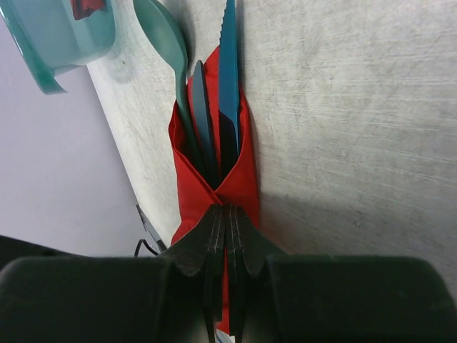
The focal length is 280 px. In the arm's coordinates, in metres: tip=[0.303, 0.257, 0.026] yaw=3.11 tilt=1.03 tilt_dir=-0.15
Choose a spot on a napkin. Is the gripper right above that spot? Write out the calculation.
Napkin: at (238, 189)
Where the gripper would land: (251, 192)
Offset right in the image ≈ 0.004 m
Offset up in the image ≈ 0.012 m
Image right, in the arm's axes = (cos(yaw), sin(yaw)) = (cos(3.11), sin(3.11)) = (-1.000, 0.032)
Image up, in the arm's axes = (-sin(yaw), cos(yaw)) = (-0.032, -1.000)
Move = offset right * image right + offset up * image up = 0.004 * (-1.000, 0.032) + 0.012 * (-0.032, -1.000) = (-0.004, -0.012) m
Goal = tip + move = (0.303, 0.257) + (-0.004, -0.012) = (0.299, 0.245) m
Distance to move = sqrt((-0.004)^2 + (-0.012)^2) = 0.013 m
Lined up (within 0.02 m)? 0.013 < 0.02, so yes
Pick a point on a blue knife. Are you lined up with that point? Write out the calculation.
Blue knife: at (201, 103)
Where the gripper would land: (251, 192)
Offset right in the image ≈ -0.044 m
Offset up in the image ≈ 0.036 m
Image right, in the arm's axes = (cos(yaw), sin(yaw)) = (cos(3.11), sin(3.11)) = (-1.000, 0.032)
Image up, in the arm's axes = (-sin(yaw), cos(yaw)) = (-0.032, -1.000)
Move = offset right * image right + offset up * image up = -0.044 * (-1.000, 0.032) + 0.036 * (-0.032, -1.000) = (0.043, -0.037) m
Goal = tip + move = (0.303, 0.257) + (0.043, -0.037) = (0.346, 0.220) m
Distance to move = sqrt(0.043^2 + (-0.037)^2) = 0.057 m
Lined up (within 0.02 m)? 0.057 >= 0.02, so no
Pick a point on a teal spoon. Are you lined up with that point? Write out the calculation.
Teal spoon: at (161, 28)
Where the gripper would land: (251, 192)
Offset right in the image ≈ -0.075 m
Offset up in the image ≈ 0.068 m
Image right, in the arm's axes = (cos(yaw), sin(yaw)) = (cos(3.11), sin(3.11)) = (-1.000, 0.032)
Image up, in the arm's axes = (-sin(yaw), cos(yaw)) = (-0.032, -1.000)
Move = offset right * image right + offset up * image up = -0.075 * (-1.000, 0.032) + 0.068 * (-0.032, -1.000) = (0.073, -0.070) m
Goal = tip + move = (0.303, 0.257) + (0.073, -0.070) = (0.376, 0.187) m
Distance to move = sqrt(0.073^2 + (-0.070)^2) = 0.101 m
Lined up (within 0.02 m)? 0.101 >= 0.02, so no
